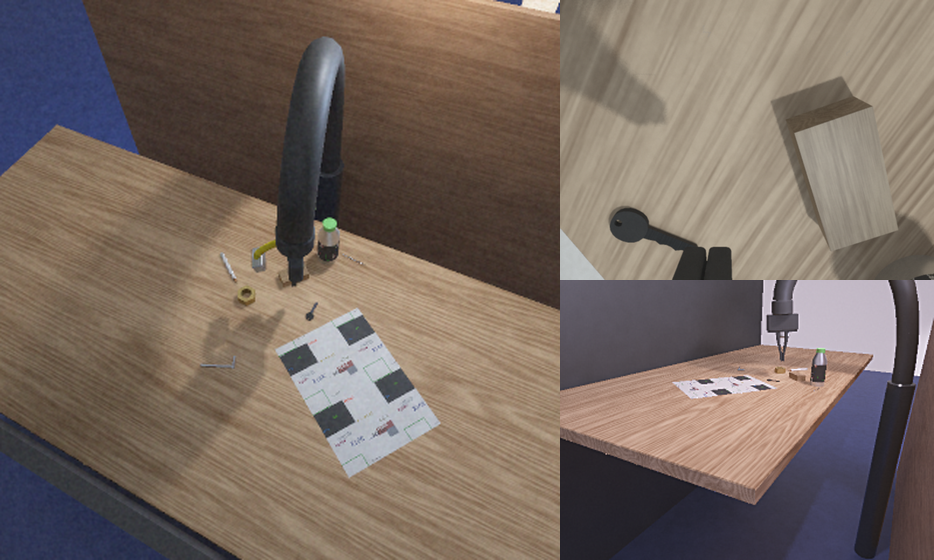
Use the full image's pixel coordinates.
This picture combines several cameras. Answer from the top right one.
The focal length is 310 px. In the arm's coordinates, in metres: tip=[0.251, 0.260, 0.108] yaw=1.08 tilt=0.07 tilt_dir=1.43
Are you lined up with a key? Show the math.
Key: pixel (642, 229)
Where the gripper would land: (716, 167)
Offset right in the picture ~ -0.039 m
Offset up in the picture ~ -0.032 m
Picture right, in the arm's axes = (cos(yaw), sin(yaw)) = (cos(1.08), sin(1.08)) = (0.471, 0.882)
Picture up, in the arm's axes = (-sin(yaw), cos(yaw)) = (-0.882, 0.471)
Move = offset right * picture right + offset up * picture up = -0.039 * (0.471, 0.882) + (-0.032) * (-0.882, 0.471) = (0.010, -0.049) m
Goal = tip + move = (0.251, 0.260) + (0.010, -0.049) = (0.261, 0.211) m
Length of the move = sqrt(0.010**2 + (-0.049)**2) = 0.050 m
Lined up (within 0.02 m)? 0.050 >= 0.02, so no
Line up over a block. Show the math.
Block: pixel (844, 171)
Where the gripper would land: (716, 167)
Offset right in the picture ~ 0.058 m
Offset up in the picture ~ 0.005 m
Picture right, in the arm's axes = (cos(yaw), sin(yaw)) = (cos(1.08), sin(1.08)) = (0.471, 0.882)
Picture up, in the arm's axes = (-sin(yaw), cos(yaw)) = (-0.882, 0.471)
Move = offset right * picture right + offset up * picture up = 0.058 * (0.471, 0.882) + 0.005 * (-0.882, 0.471) = (0.023, 0.054) m
Goal = tip + move = (0.251, 0.260) + (0.023, 0.054) = (0.274, 0.314) m
Length of the move = sqrt(0.023**2 + 0.054**2) = 0.059 m
Lined up before the move (within 0.02 m)? 0.059 >= 0.02, so no
